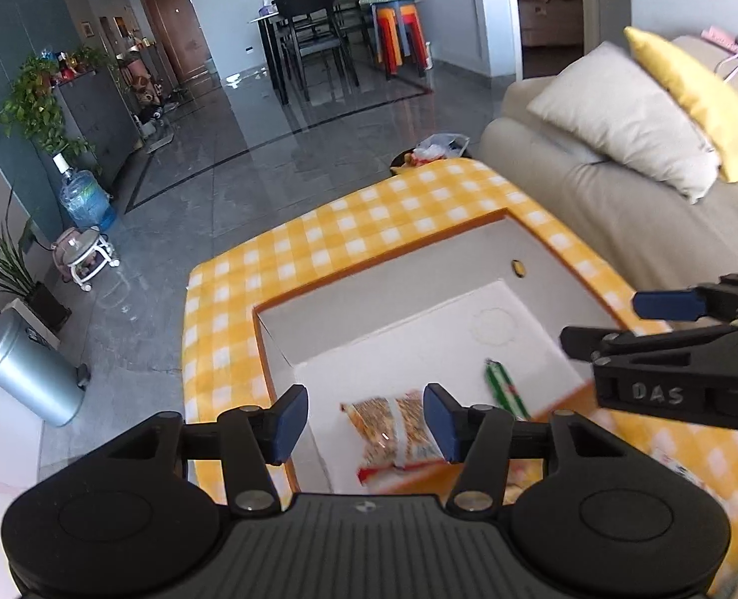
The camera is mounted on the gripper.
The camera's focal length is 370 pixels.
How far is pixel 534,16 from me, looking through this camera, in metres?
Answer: 2.271 m.
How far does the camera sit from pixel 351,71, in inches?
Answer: 97.0 in.
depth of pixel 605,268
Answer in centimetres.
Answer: 44.6 cm.
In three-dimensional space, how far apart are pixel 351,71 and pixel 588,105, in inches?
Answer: 94.5 in.
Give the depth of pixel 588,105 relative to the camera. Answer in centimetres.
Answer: 56.9 cm.
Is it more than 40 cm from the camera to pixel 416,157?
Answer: Yes.
